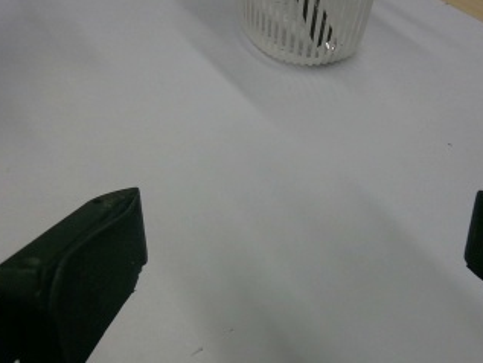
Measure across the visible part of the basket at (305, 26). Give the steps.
True size ≈ 10.1 cm
Opposite edges: (246, 31), (363, 31)
Size in pixels = 363 - 246 = 117 px
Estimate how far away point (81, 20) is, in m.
0.318
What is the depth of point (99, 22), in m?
0.317
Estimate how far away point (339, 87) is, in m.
0.275
